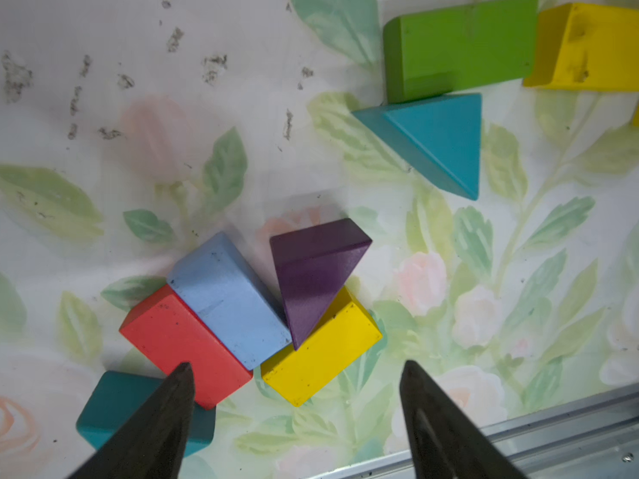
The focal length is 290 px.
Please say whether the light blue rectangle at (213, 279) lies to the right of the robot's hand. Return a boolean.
False
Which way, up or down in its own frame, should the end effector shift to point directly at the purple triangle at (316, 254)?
Up.
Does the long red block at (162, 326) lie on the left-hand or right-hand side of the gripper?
Left.
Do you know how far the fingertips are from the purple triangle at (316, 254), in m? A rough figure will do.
0.04 meters.
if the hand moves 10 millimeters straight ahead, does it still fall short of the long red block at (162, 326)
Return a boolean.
True
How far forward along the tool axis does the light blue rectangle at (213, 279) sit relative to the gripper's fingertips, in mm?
38 millimeters.
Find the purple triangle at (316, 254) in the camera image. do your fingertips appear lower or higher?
Lower.
